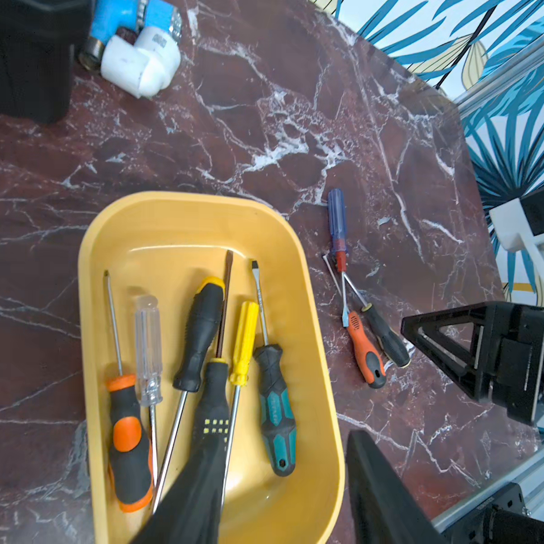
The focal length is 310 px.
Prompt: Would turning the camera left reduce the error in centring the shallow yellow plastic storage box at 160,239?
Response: yes

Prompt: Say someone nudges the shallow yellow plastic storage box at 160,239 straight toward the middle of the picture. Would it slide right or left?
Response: right

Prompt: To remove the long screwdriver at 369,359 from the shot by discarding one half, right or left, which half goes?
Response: right

